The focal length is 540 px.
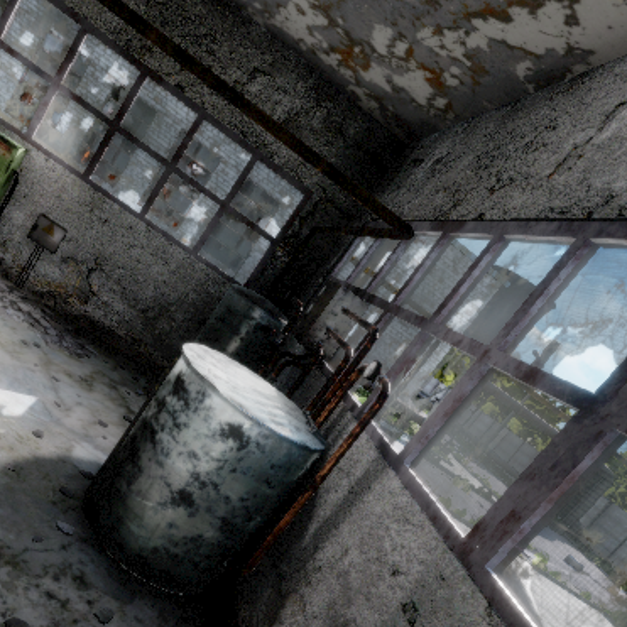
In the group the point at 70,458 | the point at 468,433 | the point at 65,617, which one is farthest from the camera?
the point at 468,433

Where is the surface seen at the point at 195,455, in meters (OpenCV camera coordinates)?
(-1.18, 1.42, 5.11)

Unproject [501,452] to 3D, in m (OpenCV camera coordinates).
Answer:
(18.04, 14.00, 54.80)

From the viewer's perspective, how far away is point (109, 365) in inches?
402

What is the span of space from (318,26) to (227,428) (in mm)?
7332

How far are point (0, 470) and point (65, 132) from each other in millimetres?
31661

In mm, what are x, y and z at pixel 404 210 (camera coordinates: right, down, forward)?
(1357, -1541, 9216)

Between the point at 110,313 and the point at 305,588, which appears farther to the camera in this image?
the point at 110,313

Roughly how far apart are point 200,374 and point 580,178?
378cm

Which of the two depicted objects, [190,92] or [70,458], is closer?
[70,458]

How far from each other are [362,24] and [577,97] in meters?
3.63

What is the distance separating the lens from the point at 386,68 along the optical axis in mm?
9521

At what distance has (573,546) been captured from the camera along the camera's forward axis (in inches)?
1428

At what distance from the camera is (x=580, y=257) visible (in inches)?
182

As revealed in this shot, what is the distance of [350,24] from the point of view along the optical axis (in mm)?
8938

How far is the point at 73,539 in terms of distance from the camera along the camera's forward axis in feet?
16.4

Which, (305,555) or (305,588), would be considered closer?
(305,588)

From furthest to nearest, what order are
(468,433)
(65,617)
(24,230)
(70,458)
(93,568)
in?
1. (468,433)
2. (24,230)
3. (70,458)
4. (93,568)
5. (65,617)

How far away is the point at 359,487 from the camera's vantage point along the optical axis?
490 cm

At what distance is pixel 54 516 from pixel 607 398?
501cm

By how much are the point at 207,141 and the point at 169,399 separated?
30806 mm

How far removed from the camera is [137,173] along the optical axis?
33.2 meters

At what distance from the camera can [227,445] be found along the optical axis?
5.10 meters
